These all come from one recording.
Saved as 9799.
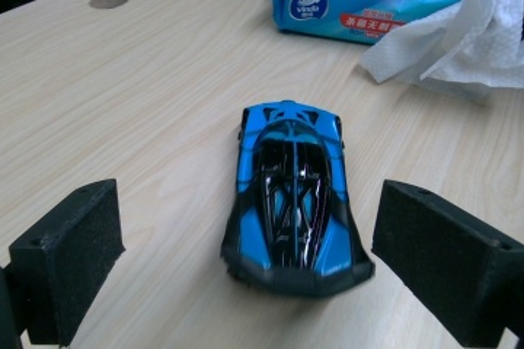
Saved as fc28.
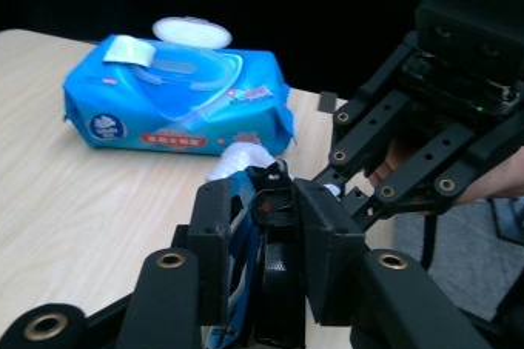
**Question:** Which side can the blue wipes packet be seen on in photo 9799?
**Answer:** right

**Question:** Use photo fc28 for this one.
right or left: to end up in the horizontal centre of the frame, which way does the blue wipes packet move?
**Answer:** right

